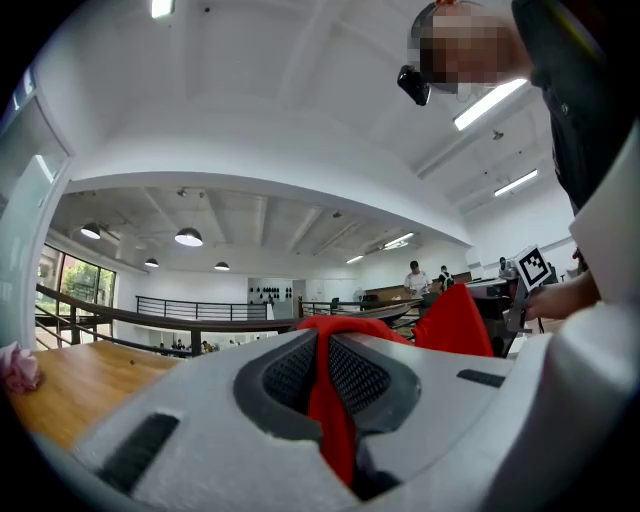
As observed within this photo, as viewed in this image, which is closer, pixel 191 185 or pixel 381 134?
pixel 191 185

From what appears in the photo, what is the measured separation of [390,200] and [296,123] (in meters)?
1.86

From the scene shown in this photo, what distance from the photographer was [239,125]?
1402 mm

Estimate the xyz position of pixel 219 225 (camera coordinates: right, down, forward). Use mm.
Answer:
(-3610, -1057, 4733)

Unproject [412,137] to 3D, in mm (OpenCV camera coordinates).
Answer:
(1807, -2323, 2240)

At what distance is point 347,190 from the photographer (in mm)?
1721

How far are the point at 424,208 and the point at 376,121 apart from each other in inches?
73.73

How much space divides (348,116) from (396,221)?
76.70 inches

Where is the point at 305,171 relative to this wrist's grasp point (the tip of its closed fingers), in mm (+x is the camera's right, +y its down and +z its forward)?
(-178, -987, 1437)

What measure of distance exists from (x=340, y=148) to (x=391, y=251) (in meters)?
5.90

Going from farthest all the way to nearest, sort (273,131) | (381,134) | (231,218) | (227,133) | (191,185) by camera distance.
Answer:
(231,218), (381,134), (273,131), (227,133), (191,185)

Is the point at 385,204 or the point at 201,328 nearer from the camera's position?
the point at 201,328

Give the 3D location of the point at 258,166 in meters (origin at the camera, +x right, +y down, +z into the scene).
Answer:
(-0.620, -0.885, 1.312)

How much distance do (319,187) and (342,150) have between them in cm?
104.2

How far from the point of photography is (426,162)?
2.69 metres

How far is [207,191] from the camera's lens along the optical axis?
10.299 feet

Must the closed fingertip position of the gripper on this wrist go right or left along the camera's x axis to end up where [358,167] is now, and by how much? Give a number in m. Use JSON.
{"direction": "right", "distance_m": 0.553}

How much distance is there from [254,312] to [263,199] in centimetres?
563.2

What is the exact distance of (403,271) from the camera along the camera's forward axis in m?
6.25

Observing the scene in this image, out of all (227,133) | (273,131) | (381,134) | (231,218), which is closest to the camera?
(227,133)

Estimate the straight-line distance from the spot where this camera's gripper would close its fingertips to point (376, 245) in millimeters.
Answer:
6964

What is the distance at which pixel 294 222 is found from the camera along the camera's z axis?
535.1cm

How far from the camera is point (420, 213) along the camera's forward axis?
2419mm

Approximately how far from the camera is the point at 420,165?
2844 mm

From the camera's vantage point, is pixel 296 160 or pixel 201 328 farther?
pixel 296 160

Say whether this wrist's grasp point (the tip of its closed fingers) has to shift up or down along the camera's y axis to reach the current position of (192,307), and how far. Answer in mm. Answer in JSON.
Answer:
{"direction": "down", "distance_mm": 2296}

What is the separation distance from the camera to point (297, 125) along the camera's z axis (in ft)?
5.99
